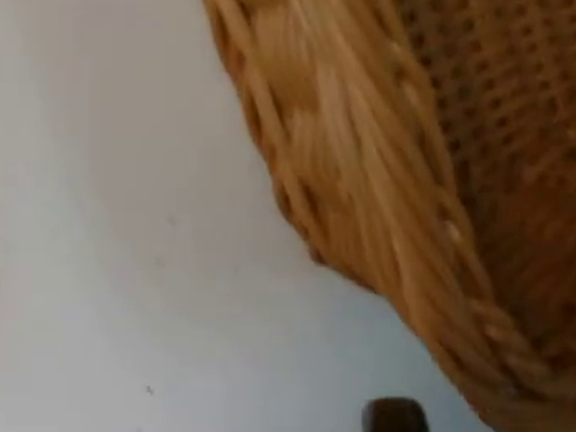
| greater camera distance (pixel (94, 206), pixel (519, 40)) | Pixel (519, 40). |
| range to pixel (548, 150) | 28.2 centimeters. |
| depth to pixel (502, 160) | 27.5 centimeters. |
| pixel (170, 127) camera range | 22.1 centimeters. |
| pixel (99, 99) depth from viewpoint | 21.1 centimeters. |
| pixel (159, 406) distance to camera | 21.8 centimeters. |
| measured distance pixel (170, 127) to pixel (99, 99) | 1.8 centimeters. |
